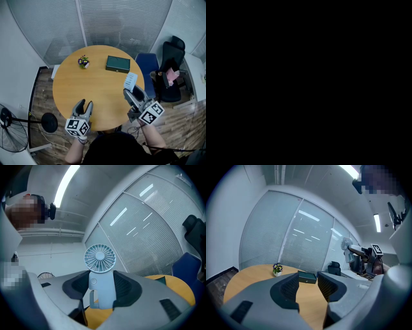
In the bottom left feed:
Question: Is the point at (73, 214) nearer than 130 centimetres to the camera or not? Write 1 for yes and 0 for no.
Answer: 0

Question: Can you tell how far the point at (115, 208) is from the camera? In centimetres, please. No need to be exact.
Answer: 102 centimetres

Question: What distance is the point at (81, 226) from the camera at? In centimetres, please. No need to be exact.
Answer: 234 centimetres

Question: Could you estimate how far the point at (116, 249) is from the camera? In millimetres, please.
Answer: 1068 millimetres

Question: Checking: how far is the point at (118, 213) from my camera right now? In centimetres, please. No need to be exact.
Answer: 98 centimetres

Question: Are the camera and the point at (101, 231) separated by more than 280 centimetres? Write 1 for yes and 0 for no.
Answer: 0

